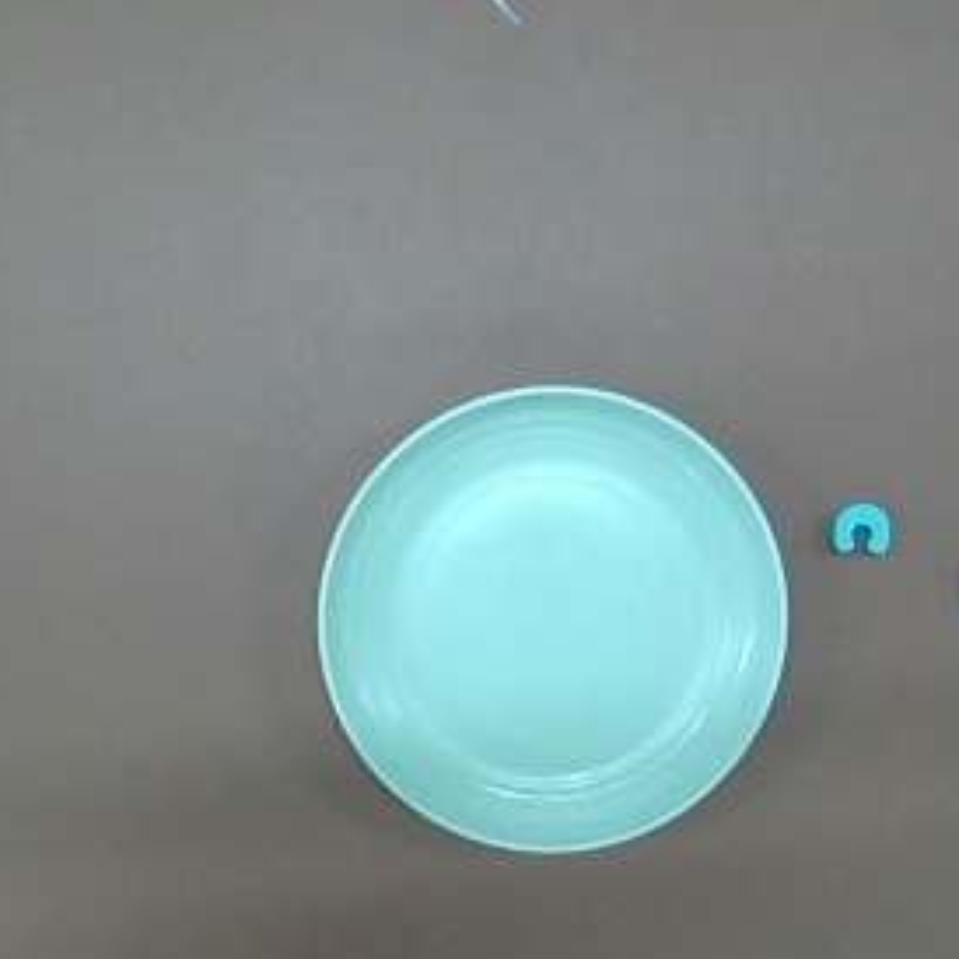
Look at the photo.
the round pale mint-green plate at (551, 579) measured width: 0.196 metres
